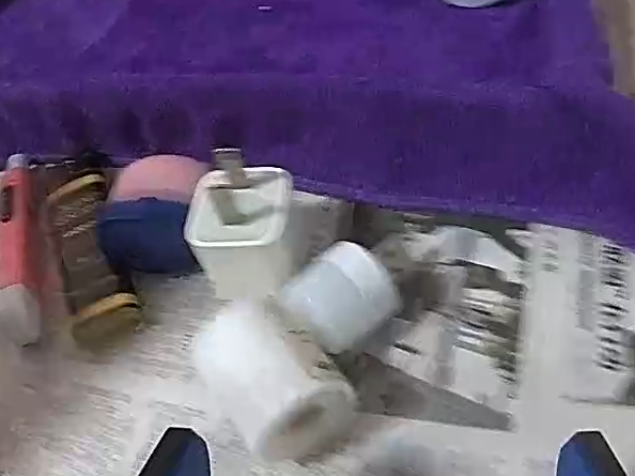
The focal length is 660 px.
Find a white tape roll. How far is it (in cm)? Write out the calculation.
Position in the image: (265, 373)
Endpoints: (217, 317), (326, 448)
Size in pixels = √((326 - 217)² + (448 - 317)²) = 170 px
Actual size ≈ 4.1 cm
Depth = focal length · actual size / size in pixels = 660 · 4.1 / 170 = 15.9 cm
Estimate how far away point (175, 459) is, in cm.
10.1
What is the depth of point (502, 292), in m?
0.183
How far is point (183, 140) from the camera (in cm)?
20.7
